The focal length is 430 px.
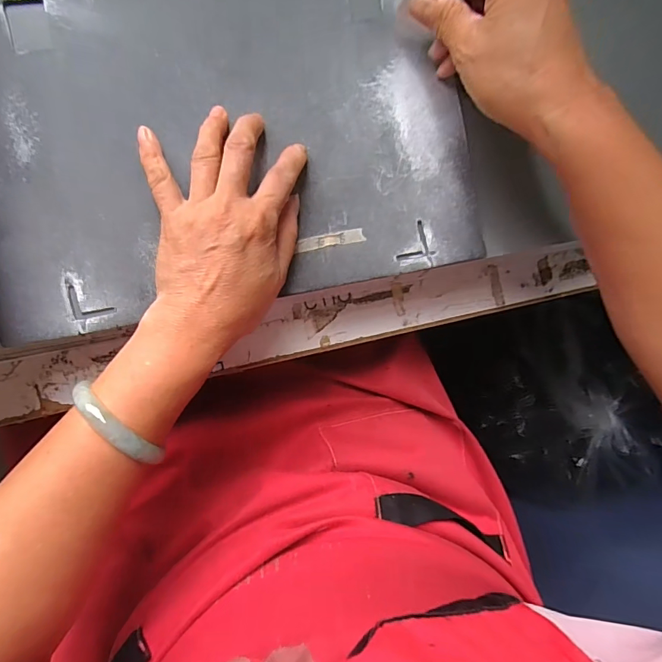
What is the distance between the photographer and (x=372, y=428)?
41.3cm

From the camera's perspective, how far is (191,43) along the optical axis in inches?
11.88

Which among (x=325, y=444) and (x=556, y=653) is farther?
(x=325, y=444)

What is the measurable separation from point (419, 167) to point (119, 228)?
0.225 meters

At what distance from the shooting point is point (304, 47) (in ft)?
1.064

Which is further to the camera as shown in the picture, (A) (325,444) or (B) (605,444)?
(B) (605,444)

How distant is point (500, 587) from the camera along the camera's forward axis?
0.322m

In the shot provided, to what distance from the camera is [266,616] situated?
0.839 ft

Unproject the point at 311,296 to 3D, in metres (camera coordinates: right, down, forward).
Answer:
(-0.020, -0.028, 0.370)

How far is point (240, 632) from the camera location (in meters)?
0.251

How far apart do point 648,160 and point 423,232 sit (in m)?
0.129

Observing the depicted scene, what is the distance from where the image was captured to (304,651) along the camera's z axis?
0.228 metres

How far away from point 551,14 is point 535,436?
26.01 inches

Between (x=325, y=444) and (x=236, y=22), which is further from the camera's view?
(x=325, y=444)

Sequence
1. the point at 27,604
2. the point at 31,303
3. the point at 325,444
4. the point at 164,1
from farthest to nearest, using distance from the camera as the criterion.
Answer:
the point at 325,444, the point at 164,1, the point at 31,303, the point at 27,604

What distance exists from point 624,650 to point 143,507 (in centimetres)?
31.8

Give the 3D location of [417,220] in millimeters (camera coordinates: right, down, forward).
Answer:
(61, -83, 348)

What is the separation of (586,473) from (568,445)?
5.6 cm

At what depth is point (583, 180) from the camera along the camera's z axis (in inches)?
11.31

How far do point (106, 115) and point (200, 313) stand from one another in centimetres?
15.5

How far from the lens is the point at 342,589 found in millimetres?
265

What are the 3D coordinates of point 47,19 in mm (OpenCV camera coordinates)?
(-188, -204, 271)

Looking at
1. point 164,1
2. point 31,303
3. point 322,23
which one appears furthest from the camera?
point 322,23
